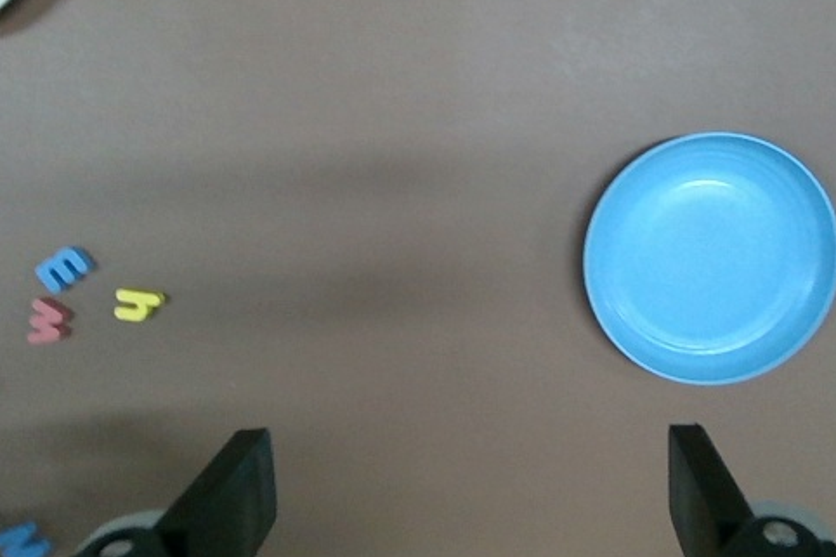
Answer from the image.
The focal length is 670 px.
<question>Measure the sideways offset of the blue plate at [713, 259] from the jaws.
A) left by 17 cm B) right by 17 cm</question>
<answer>B</answer>
<question>How far does the hand have to reach forward to get level with the blue plate at [713, 259]?
A) 20 cm B) 36 cm C) 12 cm</question>
<answer>B</answer>
